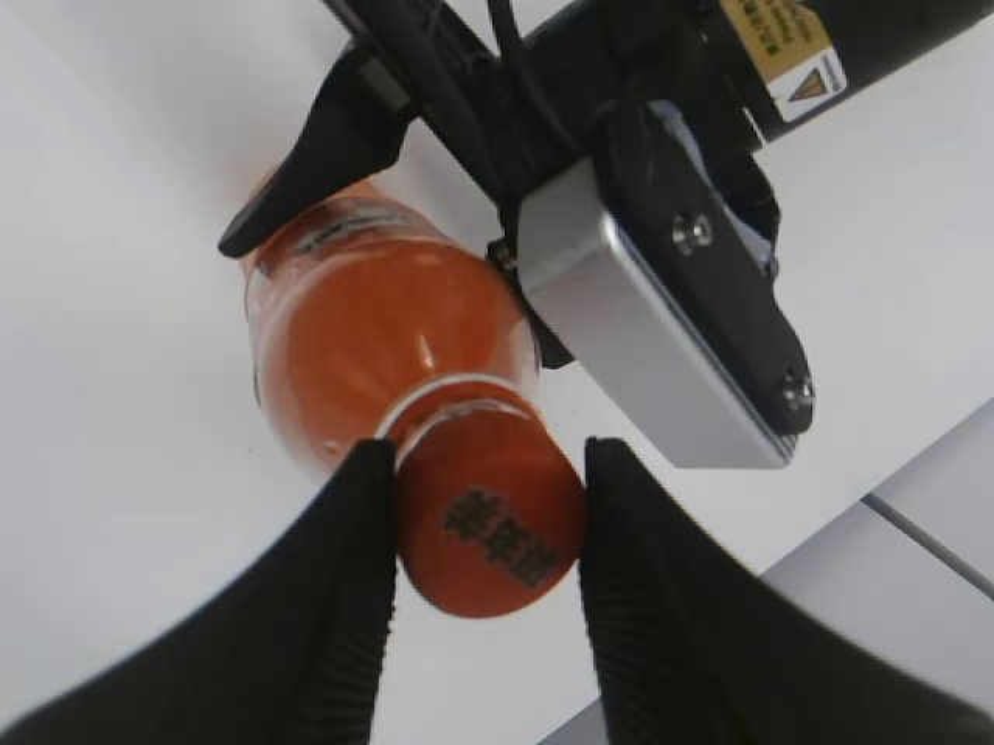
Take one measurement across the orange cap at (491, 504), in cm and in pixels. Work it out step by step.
Physical size ≈ 3.0 cm
Opposite edges: (491, 410), (491, 615)
Size in pixels = 615 - 410 = 205 px
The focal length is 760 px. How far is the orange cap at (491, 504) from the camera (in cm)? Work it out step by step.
Distance from the camera = focal length · physical size / size in pixels = 760 · 3.0 / 205 = 11.1 cm
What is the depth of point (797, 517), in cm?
52.0
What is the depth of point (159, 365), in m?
0.333
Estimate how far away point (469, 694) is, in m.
0.473
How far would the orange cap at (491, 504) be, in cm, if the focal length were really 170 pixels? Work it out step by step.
Distance from the camera = focal length · physical size / size in pixels = 170 · 3.0 / 205 = 2.5 cm
